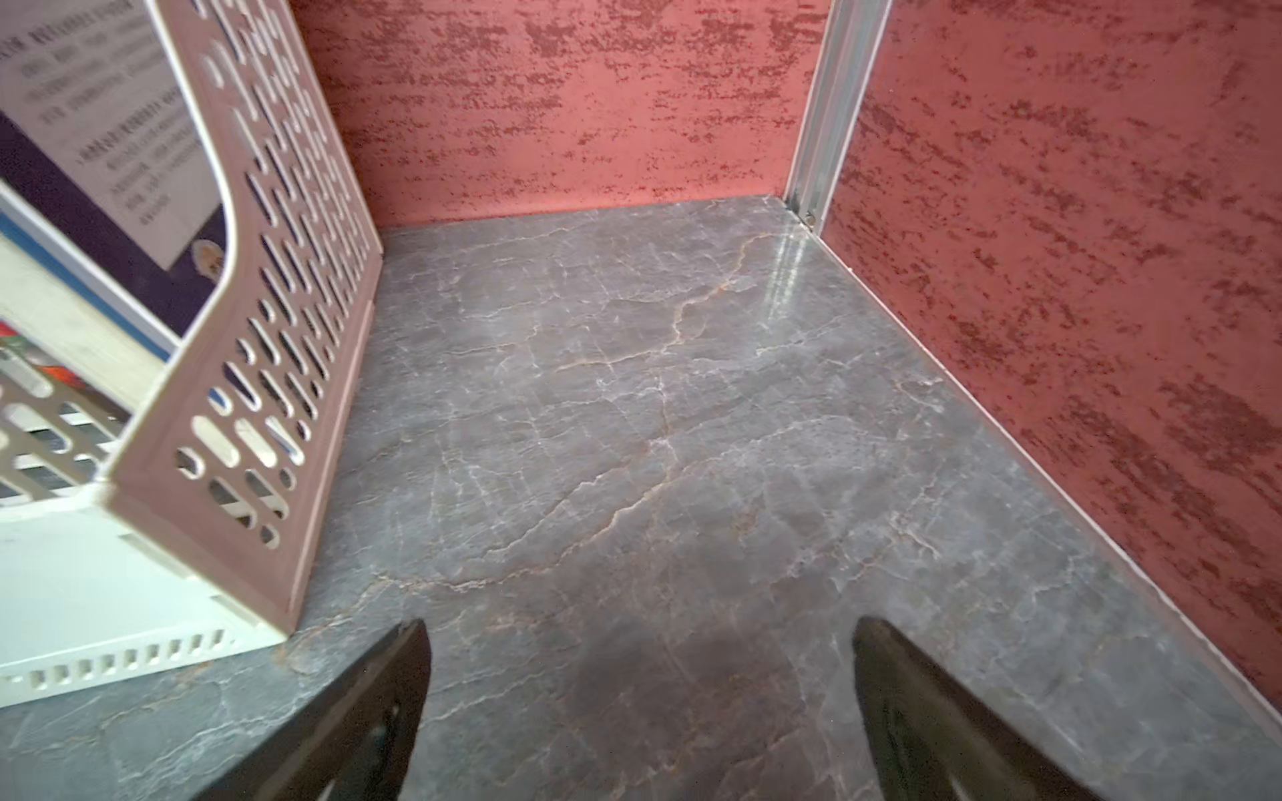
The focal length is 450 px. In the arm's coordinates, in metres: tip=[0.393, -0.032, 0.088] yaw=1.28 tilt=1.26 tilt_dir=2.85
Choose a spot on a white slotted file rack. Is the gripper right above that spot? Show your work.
White slotted file rack: pixel (228, 415)
Spot straight below the gripper: (636, 740)
Error right in the picture ≈ -0.140 m
Error up in the picture ≈ 0.072 m
Picture right, in the arm's axes = (cos(yaw), sin(yaw)) = (cos(1.28), sin(1.28)) = (0.287, 0.958)
Picture up, in the arm's axes = (-sin(yaw), cos(yaw)) = (-0.958, 0.287)
Move = error right · picture right + error up · picture up = -0.140 · (0.287, 0.958) + 0.072 · (-0.958, 0.287) = (-0.109, -0.113) m
Target = tip + move = (0.393, -0.032) + (-0.109, -0.113) = (0.284, -0.145) m
Length of the move = √((-0.109)² + (-0.113)²) = 0.157 m
Lined up (within 0.02 m)? 0.157 ≥ 0.02, so no
